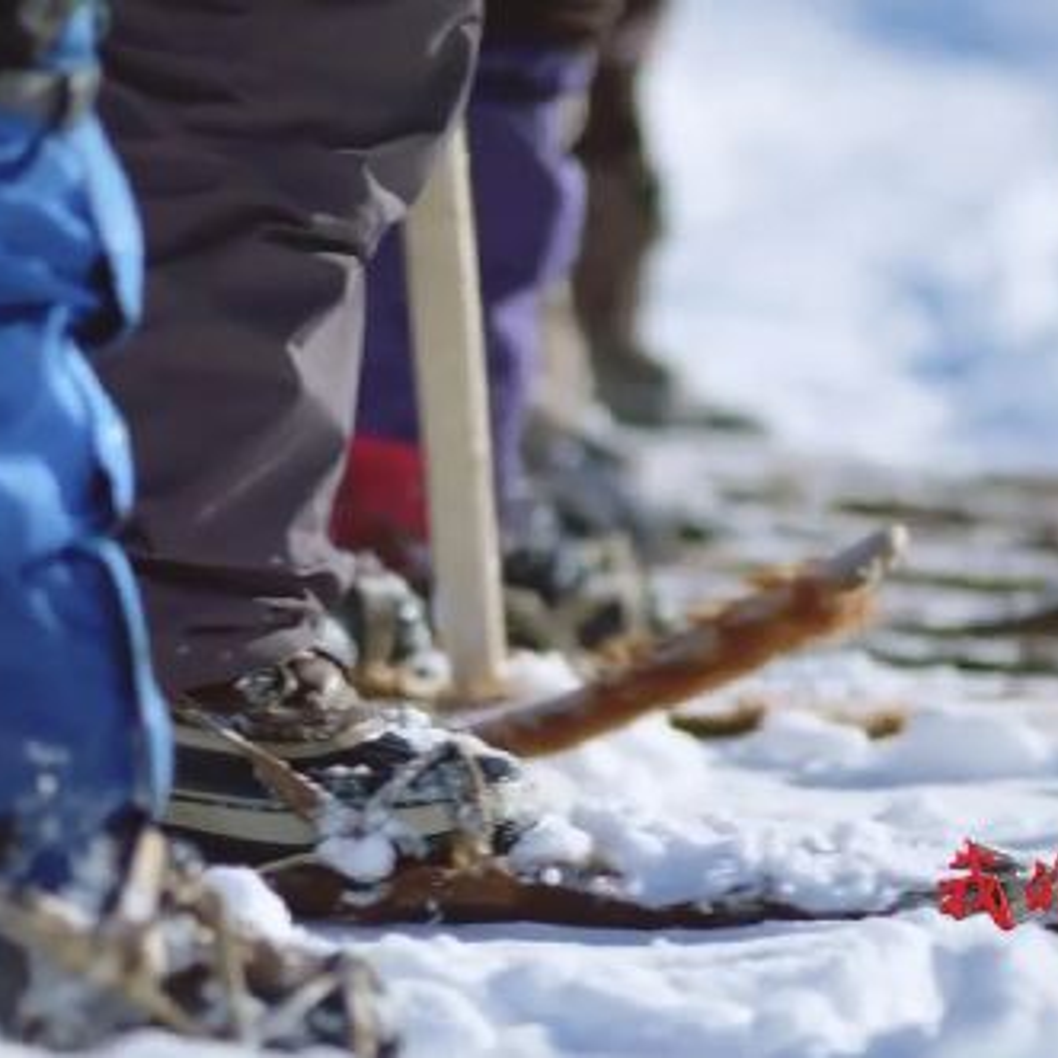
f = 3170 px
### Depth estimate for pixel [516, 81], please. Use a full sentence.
Pixel [516, 81] is at a depth of 215 cm.

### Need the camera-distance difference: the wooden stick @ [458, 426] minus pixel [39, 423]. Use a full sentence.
Along the optical axis, the wooden stick @ [458, 426] lies beyond pixel [39, 423] by 64 cm.

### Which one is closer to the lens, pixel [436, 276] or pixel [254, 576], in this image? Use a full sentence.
In the depth comparison of pixel [436, 276] and pixel [254, 576], the closer one is pixel [254, 576].

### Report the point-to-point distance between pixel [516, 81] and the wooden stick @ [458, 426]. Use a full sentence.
Pixel [516, 81] and the wooden stick @ [458, 426] are 31 cm apart.

